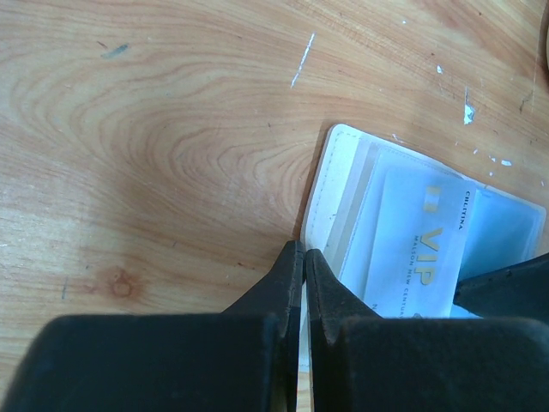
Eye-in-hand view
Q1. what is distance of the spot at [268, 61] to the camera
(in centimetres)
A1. Estimated at 14 cm.

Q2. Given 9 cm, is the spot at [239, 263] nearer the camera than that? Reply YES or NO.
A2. NO

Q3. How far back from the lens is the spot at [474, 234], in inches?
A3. That's 7 in.

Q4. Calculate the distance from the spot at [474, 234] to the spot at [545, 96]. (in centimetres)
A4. It's about 10 cm.

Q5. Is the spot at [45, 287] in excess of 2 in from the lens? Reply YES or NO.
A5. YES

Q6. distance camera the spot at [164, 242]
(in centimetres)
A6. Approximately 13 cm.

